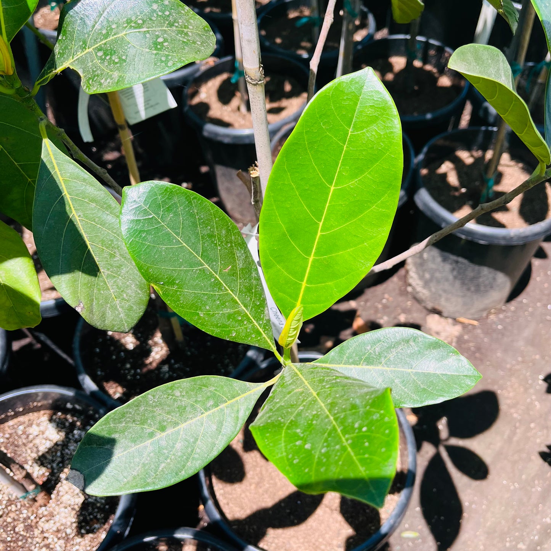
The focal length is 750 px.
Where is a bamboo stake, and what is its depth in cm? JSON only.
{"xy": [124, 137], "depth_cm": 76.2}
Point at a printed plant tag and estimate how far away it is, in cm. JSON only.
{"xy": [146, 100], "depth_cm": 76.8}
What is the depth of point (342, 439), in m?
0.48
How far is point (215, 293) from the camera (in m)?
0.57
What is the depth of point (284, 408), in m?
0.51
